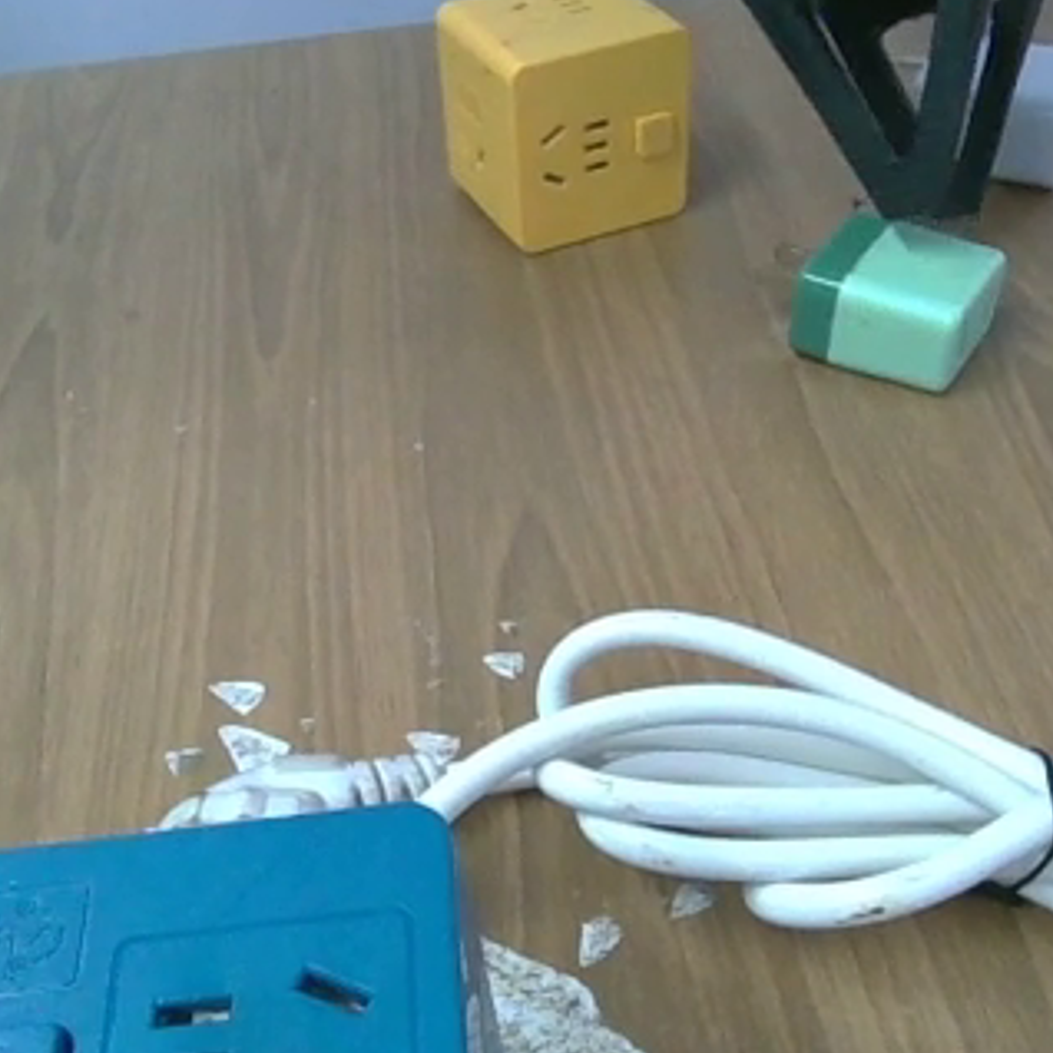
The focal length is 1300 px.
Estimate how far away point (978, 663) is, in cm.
27.6
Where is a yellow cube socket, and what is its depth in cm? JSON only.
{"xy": [564, 71], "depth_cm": 36.9}
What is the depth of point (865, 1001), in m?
0.224
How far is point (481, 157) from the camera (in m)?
0.407
